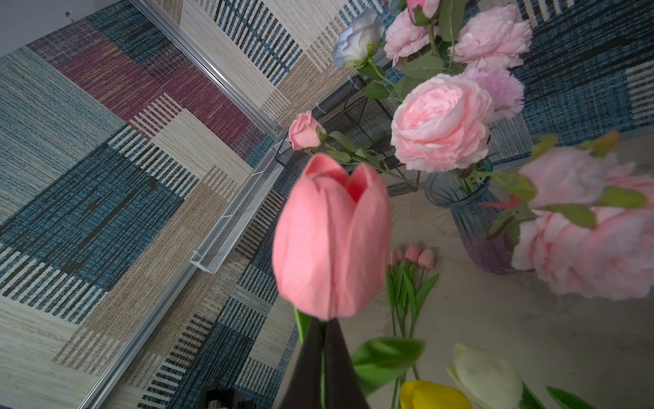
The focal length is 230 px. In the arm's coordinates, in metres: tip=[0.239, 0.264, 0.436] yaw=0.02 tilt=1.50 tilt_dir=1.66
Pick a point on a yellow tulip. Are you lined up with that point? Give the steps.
Yellow tulip: pixel (437, 395)
Going straight down, the gripper lands at: (325, 333)
Error right in the image ≈ -0.007 m, ignoring height (the point only appears right of the landing spot because of the viewpoint)
Error up in the image ≈ 0.014 m, ignoring height (the point only appears below the landing spot because of the viewpoint)
Image right, in the arm's axes = (cos(yaw), sin(yaw)) = (cos(0.02), sin(0.02)) = (1.000, 0.020)
Image up, in the arm's axes = (-sin(yaw), cos(yaw)) = (-0.020, 1.000)
Move = error right × image right + error up × image up = -0.007 × (1.000, 0.020) + 0.014 × (-0.020, 1.000) = (-0.007, 0.014) m
Target = tip + move = (0.239, 0.264) + (-0.007, 0.014) = (0.232, 0.278) m
Length of the move = √((-0.007)² + 0.014²) = 0.016 m
Lined up (within 0.02 m)? 0.016 < 0.02, so yes
